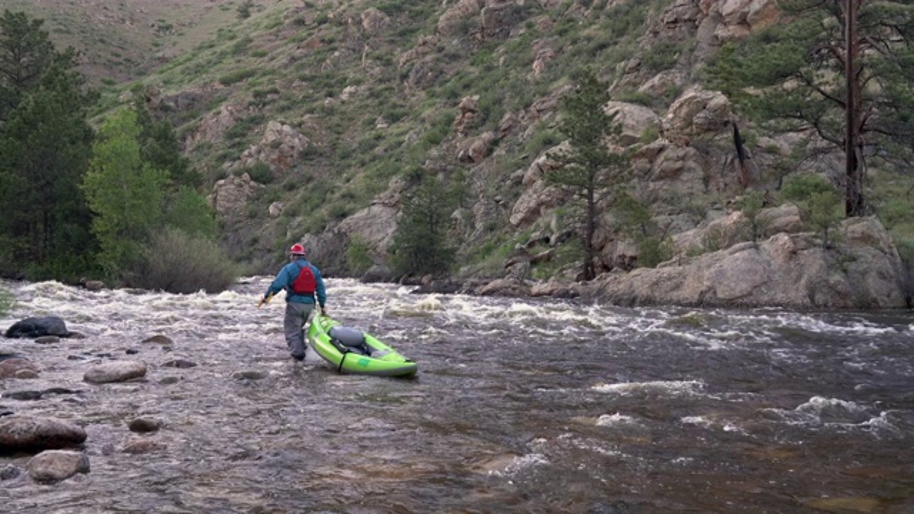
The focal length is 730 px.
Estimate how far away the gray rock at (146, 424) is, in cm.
710.9
